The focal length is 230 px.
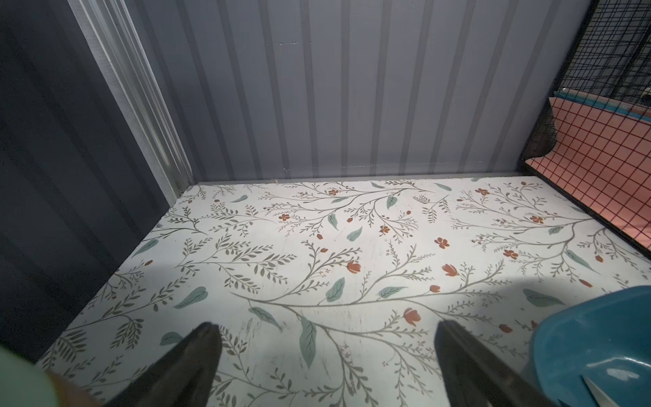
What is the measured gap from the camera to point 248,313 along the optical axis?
22.4 cm

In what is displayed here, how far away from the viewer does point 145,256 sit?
288 mm

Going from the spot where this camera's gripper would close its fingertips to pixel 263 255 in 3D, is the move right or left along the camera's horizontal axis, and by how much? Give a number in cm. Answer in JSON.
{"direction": "left", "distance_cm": 7.5}

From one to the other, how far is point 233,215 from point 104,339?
17.9 cm

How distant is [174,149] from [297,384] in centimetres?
42.0

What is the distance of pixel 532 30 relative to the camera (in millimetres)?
324

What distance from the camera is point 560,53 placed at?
33.9 centimetres

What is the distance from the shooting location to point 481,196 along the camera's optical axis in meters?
0.353

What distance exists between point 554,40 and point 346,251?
0.416 meters

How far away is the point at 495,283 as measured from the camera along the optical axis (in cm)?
23.6

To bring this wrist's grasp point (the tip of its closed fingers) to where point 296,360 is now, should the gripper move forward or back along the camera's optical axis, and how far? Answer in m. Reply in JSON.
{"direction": "forward", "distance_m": 0.095}

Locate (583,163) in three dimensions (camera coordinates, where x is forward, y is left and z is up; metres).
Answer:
(0.328, -0.372, 0.053)

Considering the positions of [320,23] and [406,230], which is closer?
[406,230]

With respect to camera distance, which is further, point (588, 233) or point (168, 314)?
point (588, 233)

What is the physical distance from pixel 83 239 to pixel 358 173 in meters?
0.418

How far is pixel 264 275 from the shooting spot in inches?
10.16

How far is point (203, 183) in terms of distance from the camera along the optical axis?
1.382ft

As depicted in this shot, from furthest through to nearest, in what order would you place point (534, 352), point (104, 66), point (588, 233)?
point (104, 66) → point (588, 233) → point (534, 352)

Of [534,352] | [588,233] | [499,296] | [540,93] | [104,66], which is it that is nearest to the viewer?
[534,352]

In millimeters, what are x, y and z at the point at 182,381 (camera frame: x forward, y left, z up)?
(75, 47, -55)

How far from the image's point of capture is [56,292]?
0.251 meters

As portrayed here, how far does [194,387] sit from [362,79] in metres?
0.388

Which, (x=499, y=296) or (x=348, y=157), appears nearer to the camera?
(x=499, y=296)

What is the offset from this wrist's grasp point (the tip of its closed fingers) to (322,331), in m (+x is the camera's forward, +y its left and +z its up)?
(0.113, 0.002, -0.059)

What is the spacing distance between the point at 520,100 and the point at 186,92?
1.812 ft

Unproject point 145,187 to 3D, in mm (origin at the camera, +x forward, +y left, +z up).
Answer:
(393, 309, 25)

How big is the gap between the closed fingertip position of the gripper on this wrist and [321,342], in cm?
12.3
